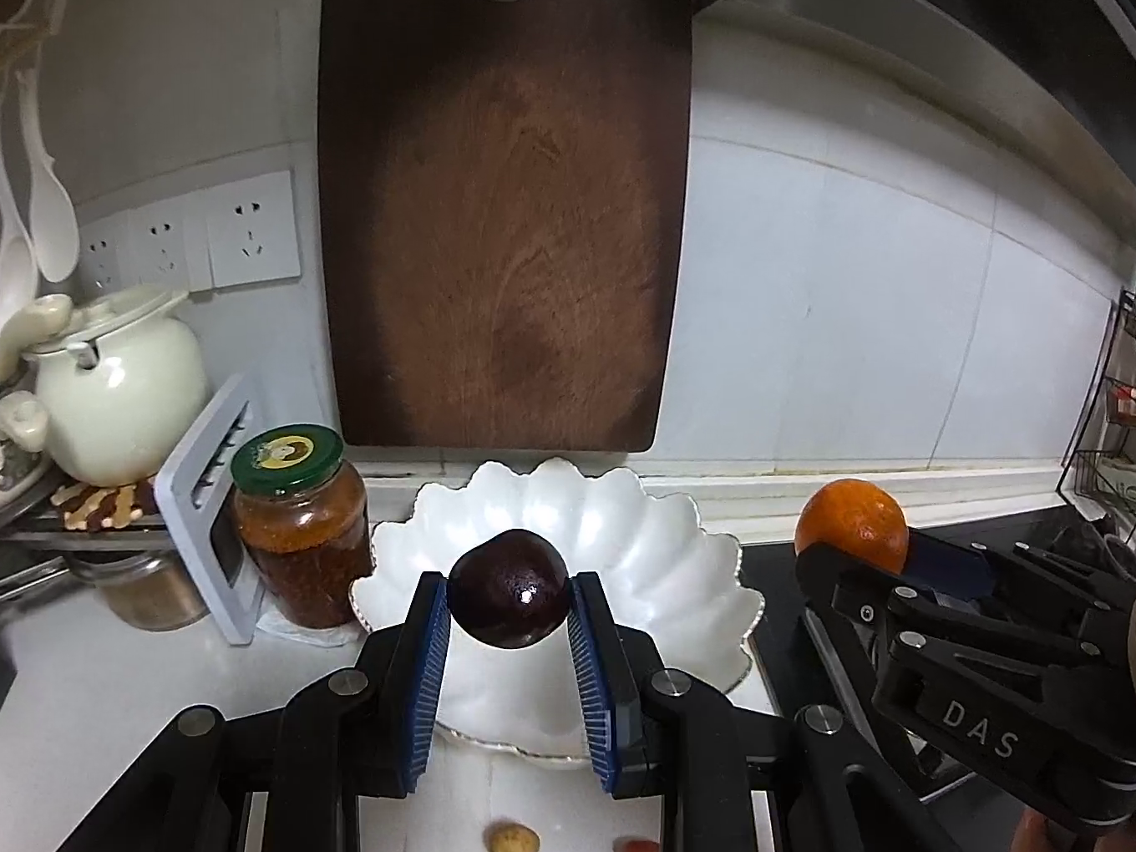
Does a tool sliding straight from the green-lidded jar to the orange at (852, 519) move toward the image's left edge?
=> No
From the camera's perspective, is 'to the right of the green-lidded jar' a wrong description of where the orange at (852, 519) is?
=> No
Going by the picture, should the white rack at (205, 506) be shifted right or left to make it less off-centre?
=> Right
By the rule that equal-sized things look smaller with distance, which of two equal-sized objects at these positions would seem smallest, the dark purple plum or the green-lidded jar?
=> The green-lidded jar
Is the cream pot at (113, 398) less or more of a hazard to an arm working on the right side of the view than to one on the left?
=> Less
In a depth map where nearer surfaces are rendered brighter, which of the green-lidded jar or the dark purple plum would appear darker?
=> The green-lidded jar
